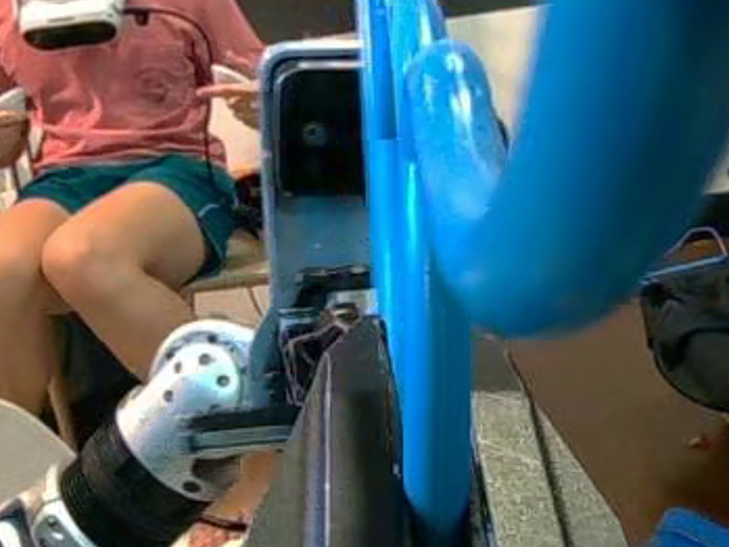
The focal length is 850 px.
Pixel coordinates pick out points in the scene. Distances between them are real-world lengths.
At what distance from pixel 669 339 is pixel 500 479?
591 mm

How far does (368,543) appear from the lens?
0.067 m

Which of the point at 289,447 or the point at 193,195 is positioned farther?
the point at 193,195

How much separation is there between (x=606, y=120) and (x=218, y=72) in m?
1.198

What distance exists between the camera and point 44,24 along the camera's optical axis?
1.083 metres

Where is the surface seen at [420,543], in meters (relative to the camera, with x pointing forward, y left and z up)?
(0.071, -0.005, -0.022)

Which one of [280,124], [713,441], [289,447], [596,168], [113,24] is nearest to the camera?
[596,168]

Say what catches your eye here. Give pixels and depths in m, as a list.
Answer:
- seated person (99, 136): 1.195 m

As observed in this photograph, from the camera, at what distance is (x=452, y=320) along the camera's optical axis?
0.065 m

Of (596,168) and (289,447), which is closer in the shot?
(596,168)

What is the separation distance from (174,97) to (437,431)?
1187mm

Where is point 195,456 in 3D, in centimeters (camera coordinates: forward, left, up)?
(30.6, 6.1, -6.6)

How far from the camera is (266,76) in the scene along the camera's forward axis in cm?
26.4

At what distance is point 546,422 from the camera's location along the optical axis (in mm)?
81

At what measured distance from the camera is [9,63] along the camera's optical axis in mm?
1212

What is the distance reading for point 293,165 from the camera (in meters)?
0.274

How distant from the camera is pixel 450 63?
0.065 m
